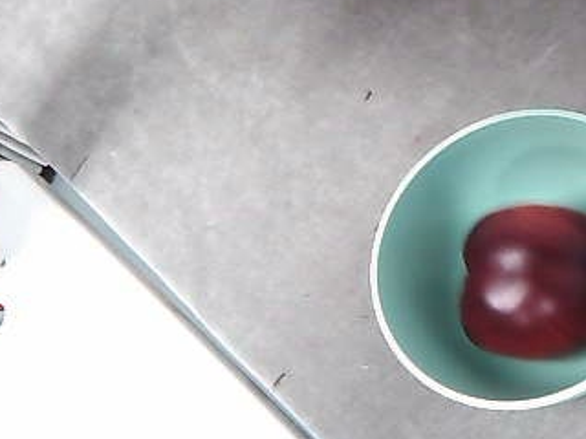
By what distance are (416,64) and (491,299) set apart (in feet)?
0.547

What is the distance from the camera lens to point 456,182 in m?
0.354

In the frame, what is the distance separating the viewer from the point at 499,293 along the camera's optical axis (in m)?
0.309

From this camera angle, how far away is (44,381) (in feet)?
1.634

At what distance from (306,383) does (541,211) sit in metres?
0.151

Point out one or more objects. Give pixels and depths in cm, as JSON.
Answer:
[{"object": "plum", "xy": [539, 282], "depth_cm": 30.3}, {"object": "bowl", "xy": [544, 149], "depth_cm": 34.2}]

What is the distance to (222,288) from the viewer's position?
0.454m

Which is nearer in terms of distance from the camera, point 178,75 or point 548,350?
point 548,350

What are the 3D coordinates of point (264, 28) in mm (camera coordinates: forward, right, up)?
(505, -16, 113)

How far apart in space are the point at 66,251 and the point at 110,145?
0.242 feet

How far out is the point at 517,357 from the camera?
326 mm

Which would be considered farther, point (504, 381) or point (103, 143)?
point (103, 143)

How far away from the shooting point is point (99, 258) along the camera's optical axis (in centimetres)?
51.2

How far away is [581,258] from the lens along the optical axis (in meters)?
0.305

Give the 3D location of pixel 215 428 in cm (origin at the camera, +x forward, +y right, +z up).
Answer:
(42.1, -4.0, -10.8)

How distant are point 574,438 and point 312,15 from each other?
11.08 inches

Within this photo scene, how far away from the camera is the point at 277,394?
411mm

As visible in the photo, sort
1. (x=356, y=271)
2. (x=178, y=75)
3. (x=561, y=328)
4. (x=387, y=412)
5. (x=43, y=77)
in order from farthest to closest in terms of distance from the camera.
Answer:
(x=43, y=77)
(x=178, y=75)
(x=356, y=271)
(x=387, y=412)
(x=561, y=328)
